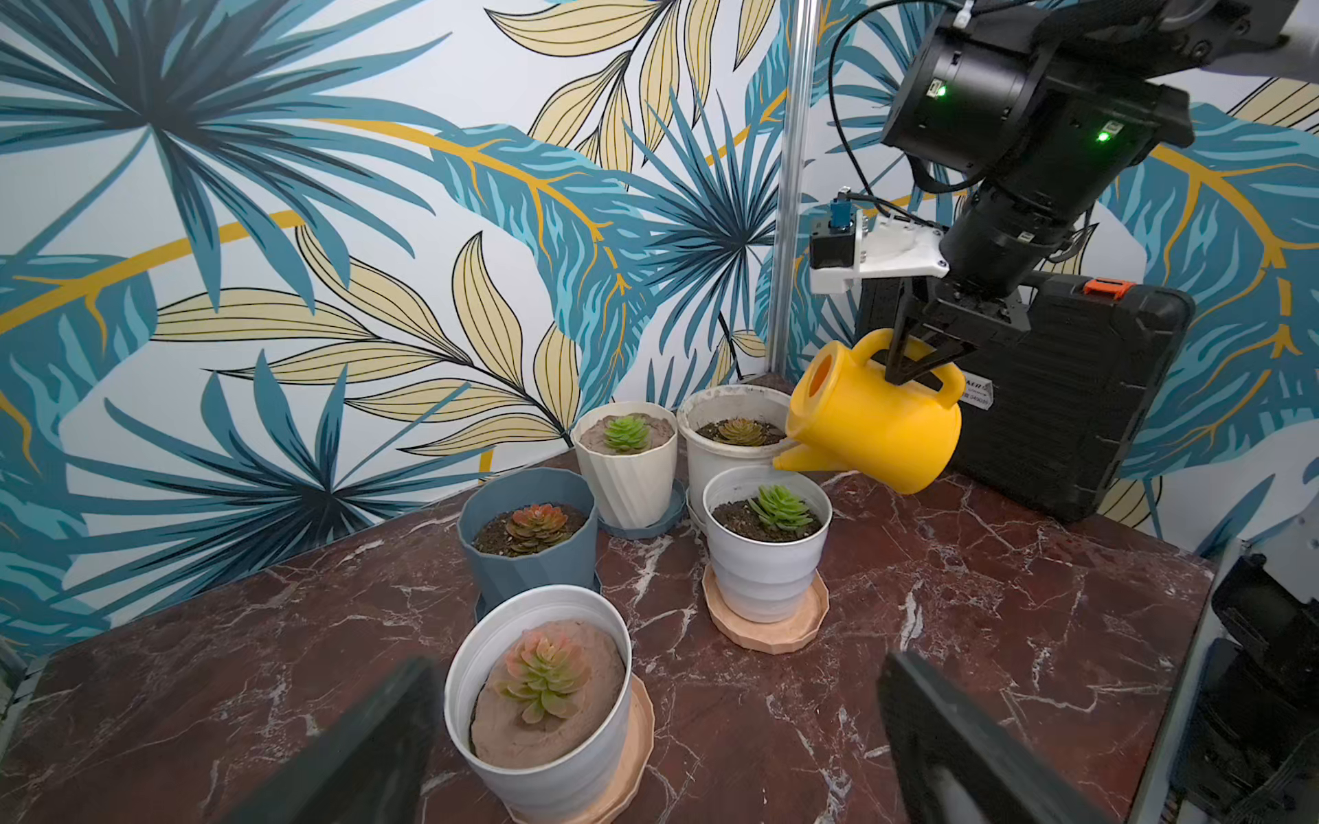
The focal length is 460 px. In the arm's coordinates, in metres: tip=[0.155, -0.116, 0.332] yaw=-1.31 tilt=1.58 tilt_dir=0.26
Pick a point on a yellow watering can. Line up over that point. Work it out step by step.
Yellow watering can: pixel (877, 435)
Spot straight below the gripper: below the picture
Error right in the picture: about 0.189 m
Error up in the picture: about 0.281 m
Picture right, in the arm's axes = (cos(yaw), sin(yaw)) = (cos(-1.31), sin(-1.31)) = (0.258, -0.966)
Picture up, in the arm's axes = (-sin(yaw), cos(yaw)) = (0.966, 0.258)
Move = error right * picture right + error up * picture up = 0.189 * (0.258, -0.966) + 0.281 * (0.966, 0.258) = (0.320, -0.110) m
New position = tip + move = (0.155, -0.116) + (0.320, -0.110) = (0.475, -0.226) m
Distance to move = sqrt(0.320^2 + (-0.110)^2) = 0.338 m
Already lined up (within 0.02 m)? 0.338 >= 0.02, so no
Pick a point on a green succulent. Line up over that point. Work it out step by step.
Green succulent: pixel (783, 508)
Spot straight below the gripper: below the picture
Error right in the picture: about 0.133 m
Error up in the picture: about 0.326 m
Picture right, in the arm's axes = (cos(yaw), sin(yaw)) = (cos(-1.31), sin(-1.31)) = (0.258, -0.966)
Picture up, in the arm's axes = (-sin(yaw), cos(yaw)) = (0.966, 0.258)
Move = error right * picture right + error up * picture up = 0.133 * (0.258, -0.966) + 0.326 * (0.966, 0.258) = (0.349, -0.044) m
New position = tip + move = (0.155, -0.116) + (0.349, -0.044) = (0.504, -0.160) m
Distance to move = sqrt(0.349^2 + (-0.044)^2) = 0.352 m
Already lined up (within 0.02 m)? 0.352 >= 0.02, so no
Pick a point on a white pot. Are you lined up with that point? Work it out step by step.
White pot: pixel (767, 572)
Spot straight below the gripper: below the picture
Error right in the picture: about 0.106 m
Error up in the picture: about 0.264 m
Picture right, in the arm's axes = (cos(yaw), sin(yaw)) = (cos(-1.31), sin(-1.31)) = (0.258, -0.966)
Picture up, in the arm's axes = (-sin(yaw), cos(yaw)) = (0.966, 0.258)
Move = error right * picture right + error up * picture up = 0.106 * (0.258, -0.966) + 0.264 * (0.966, 0.258) = (0.282, -0.034) m
New position = tip + move = (0.155, -0.116) + (0.282, -0.034) = (0.437, -0.150) m
Distance to move = sqrt(0.282^2 + (-0.034)^2) = 0.284 m
Lined up (within 0.02 m)? 0.284 >= 0.02, so no
